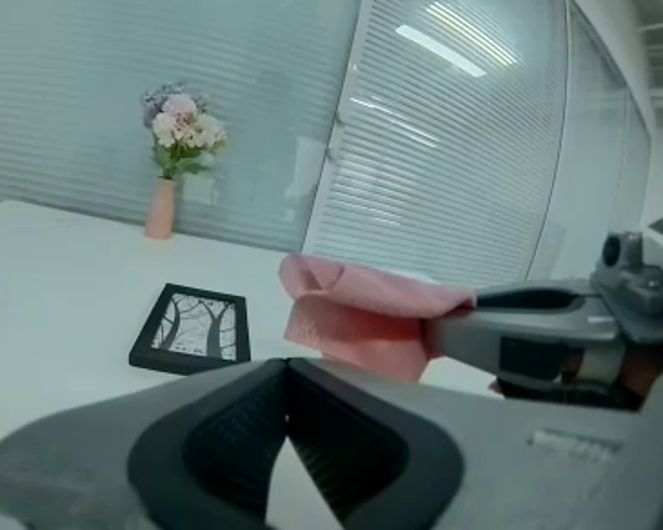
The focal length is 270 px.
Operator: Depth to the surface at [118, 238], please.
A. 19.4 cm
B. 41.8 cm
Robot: B
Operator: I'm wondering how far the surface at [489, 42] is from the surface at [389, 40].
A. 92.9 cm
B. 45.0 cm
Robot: B
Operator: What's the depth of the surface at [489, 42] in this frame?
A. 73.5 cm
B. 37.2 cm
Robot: A
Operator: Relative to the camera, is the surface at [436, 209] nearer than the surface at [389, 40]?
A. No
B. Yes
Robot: A
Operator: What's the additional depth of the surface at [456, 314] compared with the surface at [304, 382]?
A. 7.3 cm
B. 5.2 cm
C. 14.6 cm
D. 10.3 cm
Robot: B
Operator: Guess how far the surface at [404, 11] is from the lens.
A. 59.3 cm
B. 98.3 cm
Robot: A
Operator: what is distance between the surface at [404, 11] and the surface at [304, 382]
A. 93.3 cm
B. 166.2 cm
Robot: A
